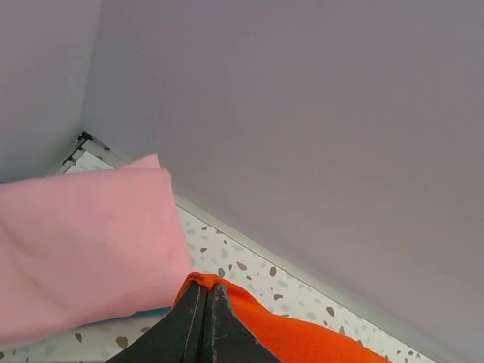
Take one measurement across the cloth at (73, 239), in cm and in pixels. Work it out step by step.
Actual size: about 17.9 cm
Endpoints: (61, 175), (89, 323)
Size in pixels = sqrt((89 - 61)^2 + (323 - 175)^2) = 151 px
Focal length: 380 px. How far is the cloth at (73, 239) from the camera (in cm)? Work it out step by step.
Distance = focal length * actual size / size in pixels = 380 * 17.9 / 151 = 45.0 cm
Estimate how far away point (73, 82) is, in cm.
54.0
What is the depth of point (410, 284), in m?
0.644
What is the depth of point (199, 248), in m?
0.631
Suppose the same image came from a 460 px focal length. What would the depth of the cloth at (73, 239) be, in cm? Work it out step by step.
Distance = focal length * actual size / size in pixels = 460 * 17.9 / 151 = 54.5 cm
